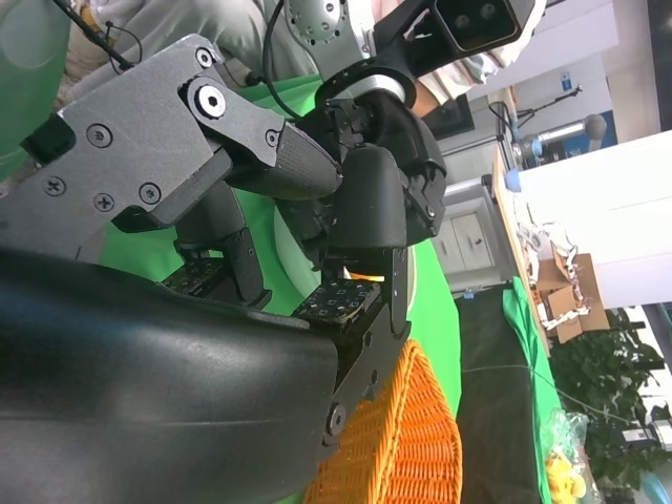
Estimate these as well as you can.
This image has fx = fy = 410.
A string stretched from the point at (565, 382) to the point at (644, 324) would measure 3.4 feet.
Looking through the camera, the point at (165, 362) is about 0.2 feet away.
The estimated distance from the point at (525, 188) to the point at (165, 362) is 7.9 feet.
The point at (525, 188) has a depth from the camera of 7.3 feet.
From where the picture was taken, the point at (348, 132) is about 0.9 feet away.
